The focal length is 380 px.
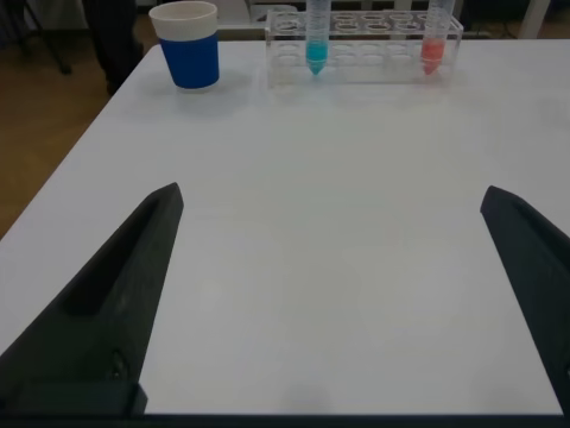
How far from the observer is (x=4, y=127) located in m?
1.894

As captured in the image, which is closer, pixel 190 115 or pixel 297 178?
pixel 297 178

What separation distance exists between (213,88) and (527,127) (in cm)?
37.8

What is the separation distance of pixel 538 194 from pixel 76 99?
7.474 feet

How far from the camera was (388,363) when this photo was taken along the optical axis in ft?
0.751

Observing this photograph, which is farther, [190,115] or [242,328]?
[190,115]

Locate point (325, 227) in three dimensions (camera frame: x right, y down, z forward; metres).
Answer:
(0.034, 0.011, 0.312)

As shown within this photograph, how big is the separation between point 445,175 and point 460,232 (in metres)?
0.075

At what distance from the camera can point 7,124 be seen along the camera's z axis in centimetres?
192.2

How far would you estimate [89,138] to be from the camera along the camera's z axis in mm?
417

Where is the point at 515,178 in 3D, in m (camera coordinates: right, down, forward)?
(0.218, -0.033, 0.349)

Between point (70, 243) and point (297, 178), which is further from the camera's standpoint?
point (297, 178)

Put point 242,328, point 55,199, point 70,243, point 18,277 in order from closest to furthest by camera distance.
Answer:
point 242,328 → point 18,277 → point 70,243 → point 55,199

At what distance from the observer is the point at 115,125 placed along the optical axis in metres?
0.435

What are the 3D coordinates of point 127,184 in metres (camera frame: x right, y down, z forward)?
(-0.144, -0.027, 0.359)

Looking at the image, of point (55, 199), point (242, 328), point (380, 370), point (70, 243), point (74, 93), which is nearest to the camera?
point (380, 370)

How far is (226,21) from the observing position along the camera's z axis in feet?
6.582

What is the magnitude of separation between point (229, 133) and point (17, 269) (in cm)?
22.7

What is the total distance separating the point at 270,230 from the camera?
31.2 centimetres

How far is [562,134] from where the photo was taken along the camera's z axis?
400 millimetres

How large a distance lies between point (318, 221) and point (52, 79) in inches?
99.38

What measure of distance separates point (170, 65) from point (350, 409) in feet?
1.400

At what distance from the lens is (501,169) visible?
36.0 centimetres
